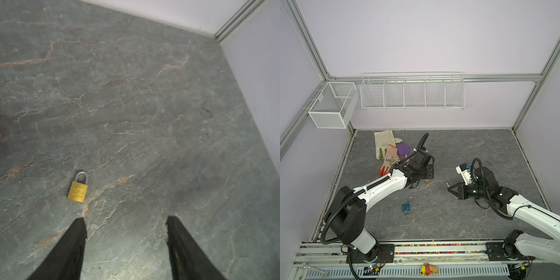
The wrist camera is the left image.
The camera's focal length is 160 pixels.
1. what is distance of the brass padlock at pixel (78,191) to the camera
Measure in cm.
23.8 cm
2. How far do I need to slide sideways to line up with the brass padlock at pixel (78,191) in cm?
Left by 6.7 cm
